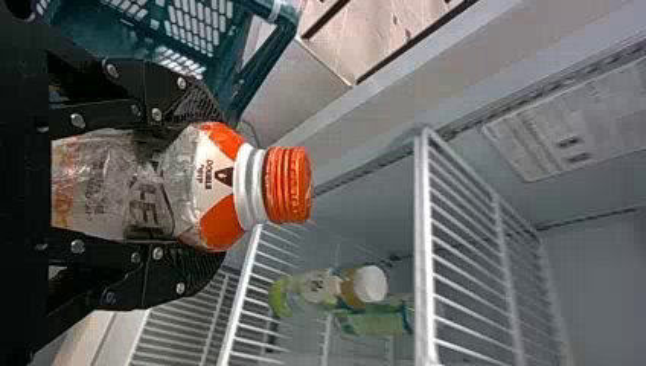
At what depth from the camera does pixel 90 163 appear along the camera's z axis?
0.458ft

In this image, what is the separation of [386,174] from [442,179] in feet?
0.269

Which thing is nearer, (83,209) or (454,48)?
(83,209)

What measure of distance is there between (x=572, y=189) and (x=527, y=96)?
192mm

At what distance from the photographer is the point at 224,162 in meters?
0.142

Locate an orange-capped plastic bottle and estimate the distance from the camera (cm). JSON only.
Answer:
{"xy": [186, 186], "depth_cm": 13.7}

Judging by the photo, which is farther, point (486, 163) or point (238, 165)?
point (486, 163)

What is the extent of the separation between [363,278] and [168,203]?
0.274 metres

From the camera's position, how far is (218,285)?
0.887m

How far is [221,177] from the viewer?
0.460ft

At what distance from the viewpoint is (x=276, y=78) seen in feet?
4.135

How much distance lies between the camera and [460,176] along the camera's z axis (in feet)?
1.261

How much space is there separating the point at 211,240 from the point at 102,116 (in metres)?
0.064

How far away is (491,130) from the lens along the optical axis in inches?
13.92

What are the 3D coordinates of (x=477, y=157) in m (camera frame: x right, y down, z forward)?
(0.178, -0.028, 0.393)

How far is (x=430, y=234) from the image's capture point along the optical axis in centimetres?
28.5

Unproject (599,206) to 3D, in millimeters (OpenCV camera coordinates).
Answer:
(369, 34, 446)

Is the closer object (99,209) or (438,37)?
(99,209)
